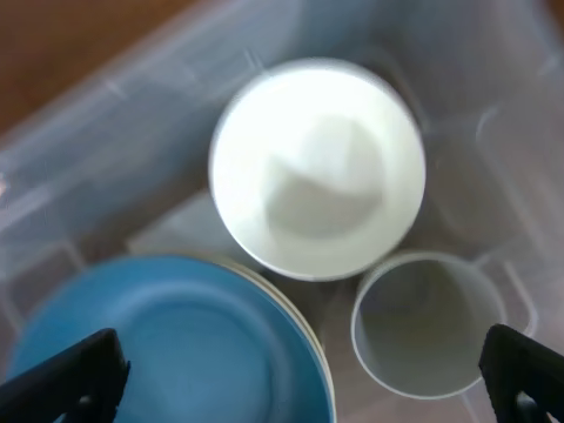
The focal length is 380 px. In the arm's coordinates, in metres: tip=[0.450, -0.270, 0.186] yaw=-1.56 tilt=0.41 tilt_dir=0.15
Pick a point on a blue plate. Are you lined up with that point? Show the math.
Blue plate: pixel (221, 354)
Going straight down, the gripper lands at: (320, 255)
Offset right in the picture: about -0.070 m
Offset up in the picture: about -0.075 m
Picture right, in the arm's axes = (cos(yaw), sin(yaw)) = (cos(-1.56), sin(-1.56)) = (0.011, -1.000)
Picture up, in the arm's axes = (-sin(yaw), cos(yaw)) = (1.000, 0.011)
Move = offset right * picture right + offset up * picture up = -0.070 * (0.011, -1.000) + (-0.075) * (1.000, 0.011) = (-0.076, 0.069) m
New position = tip + move = (0.450, -0.270) + (-0.076, 0.069) = (0.374, -0.201) m
Distance to move = sqrt((-0.076)^2 + 0.069^2) = 0.103 m
Lined up (within 0.02 m)? 0.103 >= 0.02, so no
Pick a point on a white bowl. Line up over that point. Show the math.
White bowl: pixel (319, 154)
Going straight down, the gripper lands at: (320, 255)
Offset right in the picture: about -0.001 m
Offset up in the picture: about 0.063 m
Picture right, in the arm's axes = (cos(yaw), sin(yaw)) = (cos(-1.56), sin(-1.56)) = (0.011, -1.000)
Picture up, in the arm's axes = (-sin(yaw), cos(yaw)) = (1.000, 0.011)
Move = offset right * picture right + offset up * picture up = -0.001 * (0.011, -1.000) + 0.063 * (1.000, 0.011) = (0.063, 0.002) m
New position = tip + move = (0.450, -0.270) + (0.063, 0.002) = (0.513, -0.268) m
Distance to move = sqrt(0.063^2 + 0.002^2) = 0.063 m
Lined up before the move (within 0.02 m)? 0.063 >= 0.02, so no
